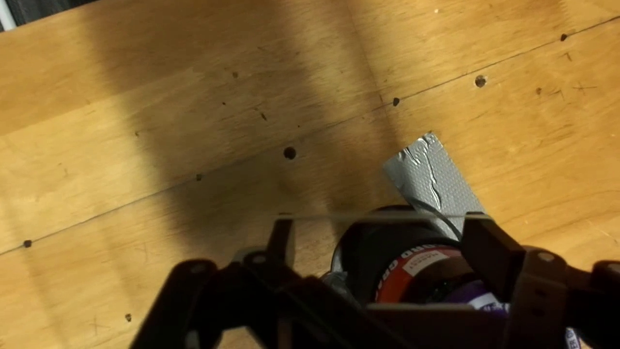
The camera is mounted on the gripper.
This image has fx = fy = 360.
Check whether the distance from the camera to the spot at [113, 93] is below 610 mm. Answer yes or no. yes
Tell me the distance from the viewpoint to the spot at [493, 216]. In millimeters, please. In this image, the depth of the spot at [493, 216] is roughly 280 mm.
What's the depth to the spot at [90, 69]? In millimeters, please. The camera sees the spot at [90, 69] at a depth of 250 mm.
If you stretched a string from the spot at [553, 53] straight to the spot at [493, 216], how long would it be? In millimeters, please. A string stretched from the spot at [553, 53] to the spot at [493, 216] would measure 136 mm.
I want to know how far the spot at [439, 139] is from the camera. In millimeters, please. The distance between the lens and the spot at [439, 139] is 273 mm.
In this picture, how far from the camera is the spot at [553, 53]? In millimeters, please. The spot at [553, 53] is at a depth of 278 mm.
